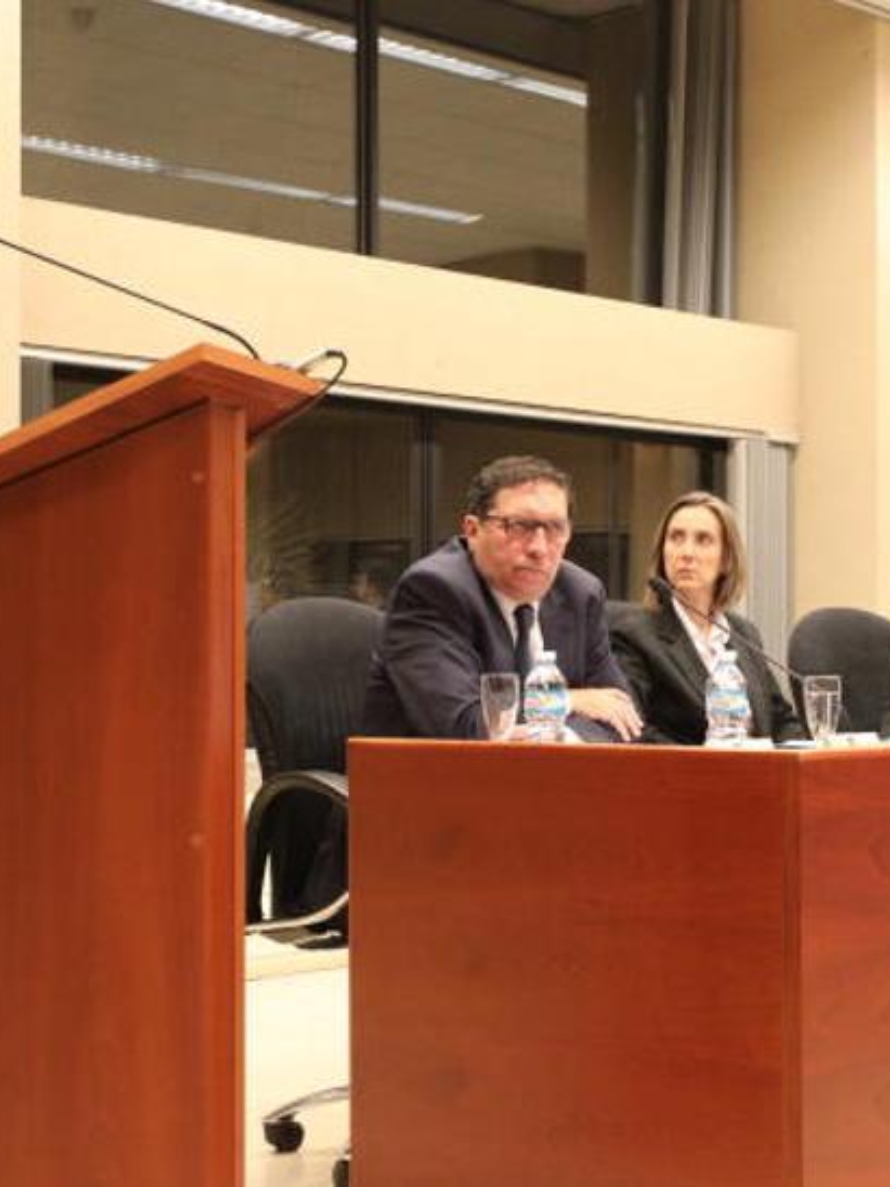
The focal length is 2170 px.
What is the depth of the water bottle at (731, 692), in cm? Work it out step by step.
Edge pixels: (728, 648), (729, 746)
Physical size: about 13.6 cm
Size in the image = sqrt((729 - 728)^2 + (746 - 648)^2) = 98 px
Distance from the camera = focal length * physical size / size in the image = 2170 * 13.6 / 98 = 301.1 cm
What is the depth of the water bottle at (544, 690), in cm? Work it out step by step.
Edge pixels: (545, 649), (544, 741)
Physical size: about 12.6 cm
Size in the image = sqrt((545 - 544)^2 + (741 - 649)^2) = 92 px
Distance from the camera = focal length * physical size / size in the image = 2170 * 12.6 / 92 = 297.2 cm
